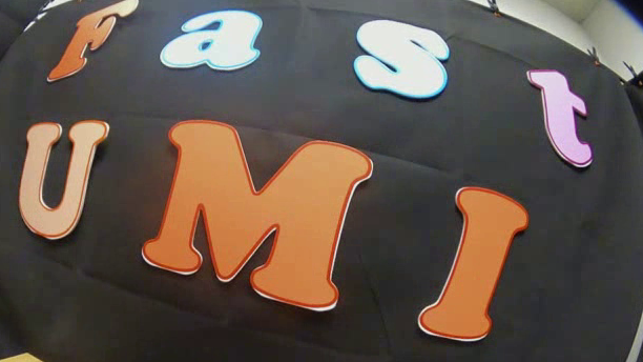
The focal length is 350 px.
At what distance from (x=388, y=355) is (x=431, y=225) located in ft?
0.348

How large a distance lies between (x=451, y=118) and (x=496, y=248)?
0.363 ft

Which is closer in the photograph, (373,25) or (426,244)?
(426,244)

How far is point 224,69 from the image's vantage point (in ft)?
0.857

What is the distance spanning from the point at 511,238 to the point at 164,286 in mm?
259

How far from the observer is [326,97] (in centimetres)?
25.0

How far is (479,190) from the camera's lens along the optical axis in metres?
0.228

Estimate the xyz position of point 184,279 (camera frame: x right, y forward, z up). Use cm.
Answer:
(-9.3, 20.8, -7.5)

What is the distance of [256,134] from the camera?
0.234 metres

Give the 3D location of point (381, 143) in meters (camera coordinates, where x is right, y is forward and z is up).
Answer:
(0.043, 0.236, 0.031)

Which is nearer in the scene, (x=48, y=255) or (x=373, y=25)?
(x=48, y=255)

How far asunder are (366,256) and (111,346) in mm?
217

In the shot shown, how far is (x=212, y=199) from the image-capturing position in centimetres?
21.7

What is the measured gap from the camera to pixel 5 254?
0.718 ft

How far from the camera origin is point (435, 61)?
0.267 meters

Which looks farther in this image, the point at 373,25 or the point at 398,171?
the point at 373,25

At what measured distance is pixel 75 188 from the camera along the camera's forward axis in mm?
222

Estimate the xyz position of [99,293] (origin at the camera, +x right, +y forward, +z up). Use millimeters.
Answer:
(-171, 207, -93)

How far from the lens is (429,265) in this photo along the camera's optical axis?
21.7 centimetres

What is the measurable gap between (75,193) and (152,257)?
9.7 centimetres

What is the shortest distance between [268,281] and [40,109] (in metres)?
0.313
